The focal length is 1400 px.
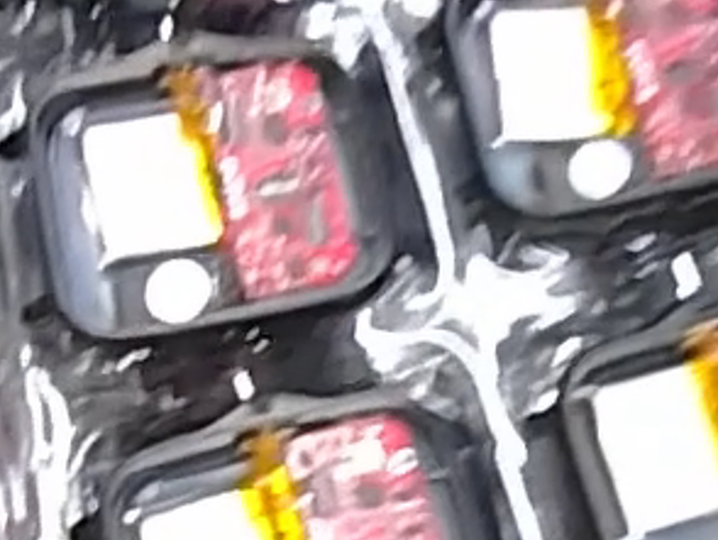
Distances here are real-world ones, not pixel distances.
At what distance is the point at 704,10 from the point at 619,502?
6.8 cm

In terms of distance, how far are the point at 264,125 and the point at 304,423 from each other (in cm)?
3.9

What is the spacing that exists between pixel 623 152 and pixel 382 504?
2.20 inches

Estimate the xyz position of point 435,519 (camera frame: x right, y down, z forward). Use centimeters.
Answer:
(0.9, 2.9, 16.7)

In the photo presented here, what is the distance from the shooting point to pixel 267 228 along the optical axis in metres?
0.177

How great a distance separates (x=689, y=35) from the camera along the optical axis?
0.188m

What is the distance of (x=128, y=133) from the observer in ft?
0.590

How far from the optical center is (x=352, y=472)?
0.169m

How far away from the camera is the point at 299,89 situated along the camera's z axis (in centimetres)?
18.2

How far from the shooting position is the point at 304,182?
0.180m

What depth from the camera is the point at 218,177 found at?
17.9 centimetres

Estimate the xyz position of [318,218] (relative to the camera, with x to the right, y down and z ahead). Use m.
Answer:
(-0.005, -0.007, 0.179)

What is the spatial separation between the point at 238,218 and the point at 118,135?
1.9 centimetres

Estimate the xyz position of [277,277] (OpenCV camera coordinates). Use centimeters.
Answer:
(-1.0, 0.1, 17.7)

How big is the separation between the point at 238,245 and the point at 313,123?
0.019 m

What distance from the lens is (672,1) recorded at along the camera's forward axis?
189 millimetres

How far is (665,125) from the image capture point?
0.605ft
